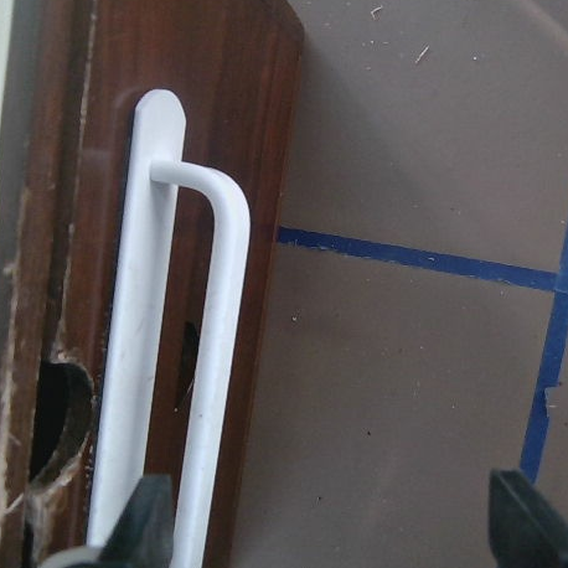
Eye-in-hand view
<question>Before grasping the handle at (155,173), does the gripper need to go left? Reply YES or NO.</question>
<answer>YES</answer>
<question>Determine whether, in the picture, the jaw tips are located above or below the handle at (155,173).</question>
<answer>below</answer>
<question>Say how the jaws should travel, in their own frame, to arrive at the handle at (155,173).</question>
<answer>left by 0.054 m, up by 0.090 m and forward by 0.036 m</answer>
